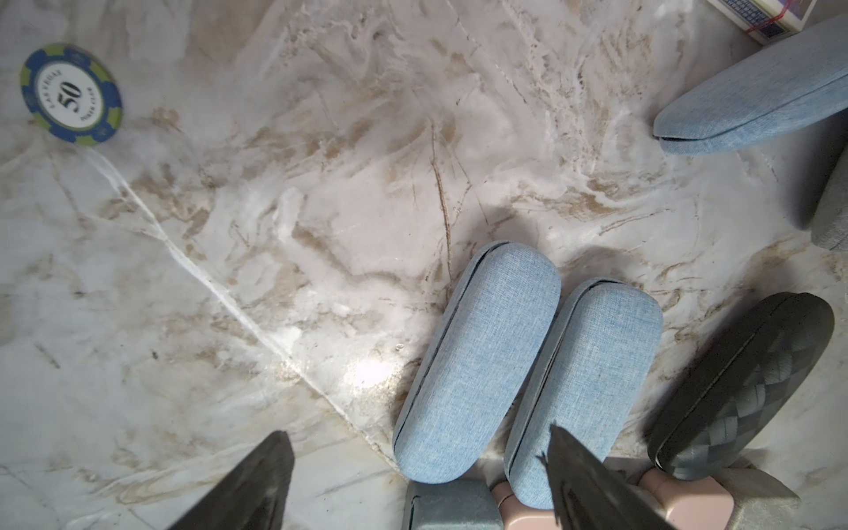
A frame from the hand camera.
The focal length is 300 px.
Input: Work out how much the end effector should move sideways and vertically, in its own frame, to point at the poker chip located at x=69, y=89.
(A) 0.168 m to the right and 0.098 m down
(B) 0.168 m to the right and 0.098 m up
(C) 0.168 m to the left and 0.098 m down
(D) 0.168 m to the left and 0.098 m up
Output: D
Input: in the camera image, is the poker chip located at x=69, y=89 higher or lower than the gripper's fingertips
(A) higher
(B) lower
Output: A
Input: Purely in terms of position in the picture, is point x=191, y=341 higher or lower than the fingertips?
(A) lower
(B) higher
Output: B
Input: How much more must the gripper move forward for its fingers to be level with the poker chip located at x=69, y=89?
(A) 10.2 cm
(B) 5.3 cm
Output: A
